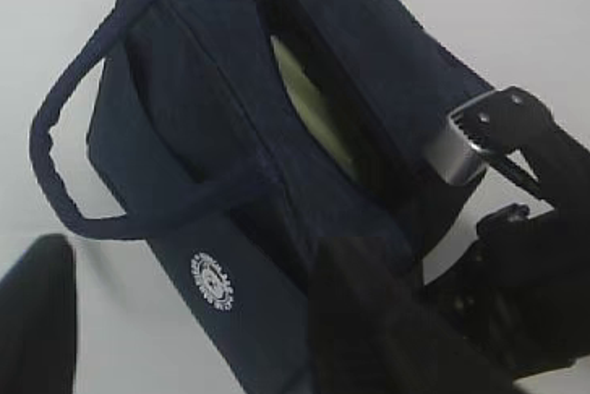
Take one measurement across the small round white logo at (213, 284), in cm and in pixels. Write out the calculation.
Physical size ~ 3.3 cm
Opposite edges: (196, 255), (229, 310)
Size in the image = sqrt((229 - 196)**2 + (310 - 255)**2) = 64 px
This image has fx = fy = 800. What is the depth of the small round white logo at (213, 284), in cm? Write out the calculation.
Depth = focal length * physical size / size in the image = 800 * 3.3 / 64 = 41.2 cm
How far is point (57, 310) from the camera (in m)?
0.103
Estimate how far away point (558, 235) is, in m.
0.358
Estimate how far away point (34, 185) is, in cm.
54.0
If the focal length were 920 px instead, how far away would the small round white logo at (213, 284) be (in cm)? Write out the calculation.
Depth = focal length * physical size / size in the image = 920 * 3.3 / 64 = 47.4 cm
